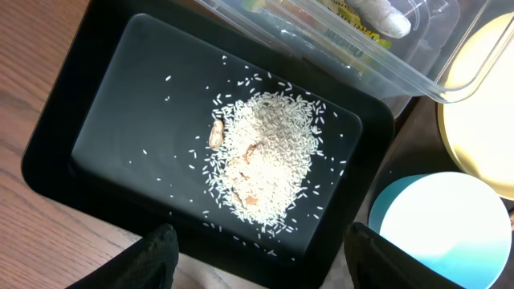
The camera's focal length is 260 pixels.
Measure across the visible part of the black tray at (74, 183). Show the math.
True size ≈ 27.1 cm
Edges: (58, 78), (357, 208)
Size in pixels = √((357 - 58)² + (208 - 78)²) = 326 px
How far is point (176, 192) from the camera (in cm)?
25.3
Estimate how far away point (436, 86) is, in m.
0.156
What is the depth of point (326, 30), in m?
0.166
